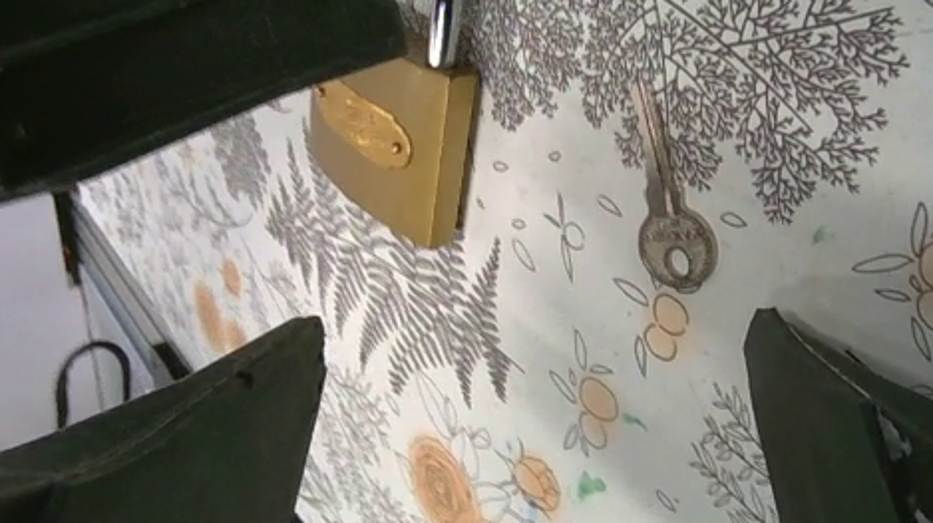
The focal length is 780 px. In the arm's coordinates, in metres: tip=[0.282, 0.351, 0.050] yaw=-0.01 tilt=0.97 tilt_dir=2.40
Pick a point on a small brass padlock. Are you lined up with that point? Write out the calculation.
Small brass padlock: pixel (390, 126)
Where the gripper would land if lowered straight down: (654, 292)
Gap right in the picture ≈ -0.075 m
Gap up in the picture ≈ 0.030 m
Picture right, in the arm's axes = (cos(yaw), sin(yaw)) = (cos(-0.01), sin(-0.01)) = (1.000, -0.010)
Picture up, in the arm's axes = (-sin(yaw), cos(yaw)) = (0.010, 1.000)
Move = gap right · picture right + gap up · picture up = -0.075 · (1.000, -0.010) + 0.030 · (0.010, 1.000) = (-0.075, 0.031) m
Target = tip + move = (0.282, 0.351) + (-0.075, 0.031) = (0.207, 0.382) m
Length of the move = √((-0.075)² + 0.031²) = 0.081 m
Lined up (within 0.02 m)? 0.081 ≥ 0.02, so no
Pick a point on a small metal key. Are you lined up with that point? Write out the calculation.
Small metal key: pixel (677, 241)
Where the gripper would land if lowered straight down: (654, 292)
Gap right in the picture ≈ 0.006 m
Gap up in the picture ≈ 0.013 m
Picture right, in the arm's axes = (cos(yaw), sin(yaw)) = (cos(-0.01), sin(-0.01)) = (1.000, -0.010)
Picture up, in the arm's axes = (-sin(yaw), cos(yaw)) = (0.010, 1.000)
Move = gap right · picture right + gap up · picture up = 0.006 · (1.000, -0.010) + 0.013 · (0.010, 1.000) = (0.006, 0.013) m
Target = tip + move = (0.282, 0.351) + (0.006, 0.013) = (0.288, 0.364) m
Length of the move = √(0.006² + 0.013²) = 0.014 m
Lined up (within 0.02 m)? 0.014 < 0.02, so yes
